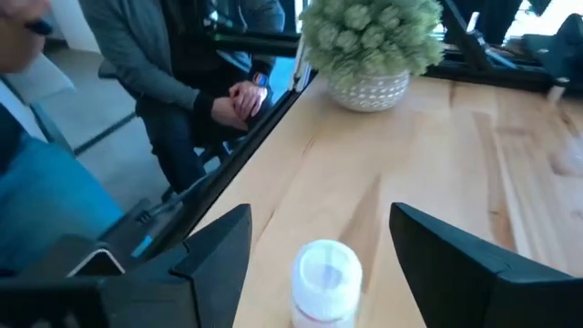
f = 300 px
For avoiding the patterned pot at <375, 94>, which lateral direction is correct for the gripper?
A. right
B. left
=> B
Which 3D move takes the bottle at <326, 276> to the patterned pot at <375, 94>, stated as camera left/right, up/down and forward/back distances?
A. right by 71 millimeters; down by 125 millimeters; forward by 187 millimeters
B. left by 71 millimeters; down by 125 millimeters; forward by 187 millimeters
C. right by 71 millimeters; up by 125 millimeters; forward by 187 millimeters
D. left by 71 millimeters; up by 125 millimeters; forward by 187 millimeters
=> C
